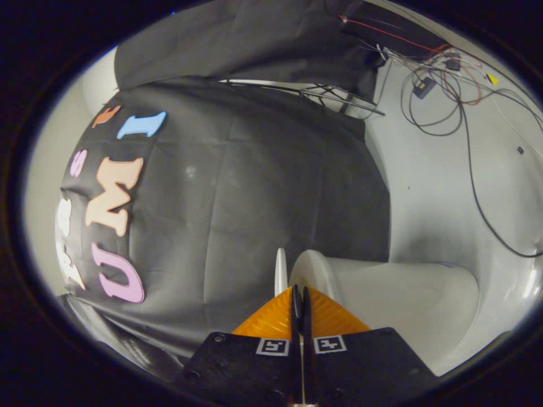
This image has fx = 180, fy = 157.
Distance from camera: which is greater, pixel (354, 92) or pixel (189, 307)?
Answer:
pixel (354, 92)
Distance from camera: which is greater, pixel (388, 200) or pixel (211, 95)?
Answer:
pixel (211, 95)
What depth would a depth sensor at the camera report for pixel (345, 215)? [mm] Just the number.
Answer:
577
Need depth of pixel (317, 247) from the camera. [mm] Just the number.
Answer:
565
